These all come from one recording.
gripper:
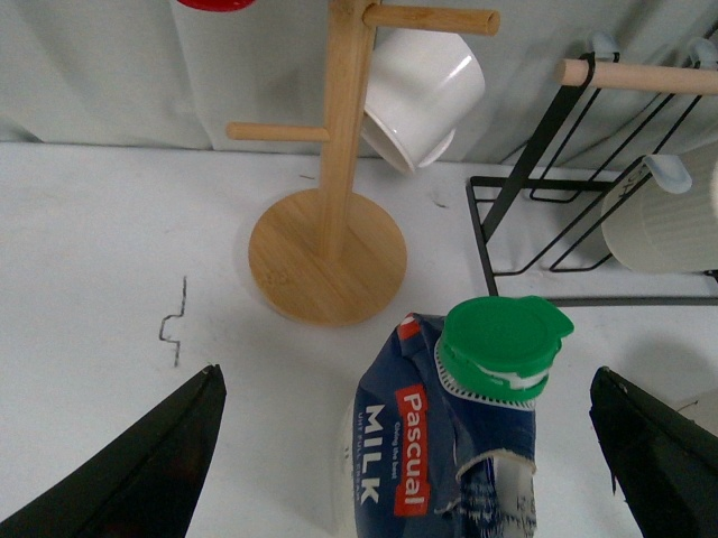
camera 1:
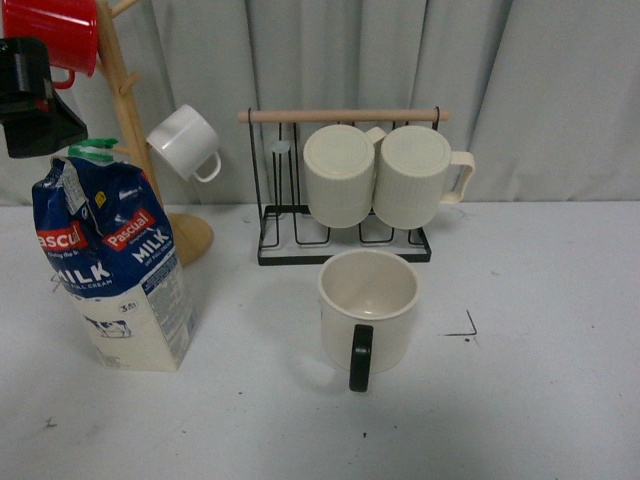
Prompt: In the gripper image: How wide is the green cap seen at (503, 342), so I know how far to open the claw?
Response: Something like 1.1 inches.

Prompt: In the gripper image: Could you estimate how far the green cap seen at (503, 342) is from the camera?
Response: 4.6 inches from the camera.

